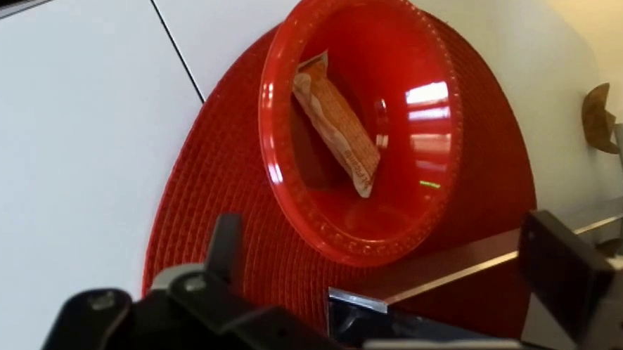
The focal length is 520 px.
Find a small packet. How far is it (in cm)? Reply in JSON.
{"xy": [328, 111], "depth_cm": 28.7}
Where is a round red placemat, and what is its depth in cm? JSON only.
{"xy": [219, 185], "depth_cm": 25.9}
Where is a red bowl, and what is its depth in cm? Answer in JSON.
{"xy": [354, 20], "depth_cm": 27.1}
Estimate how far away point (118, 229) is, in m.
0.232
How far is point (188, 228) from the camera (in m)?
0.249
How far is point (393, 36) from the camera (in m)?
0.288
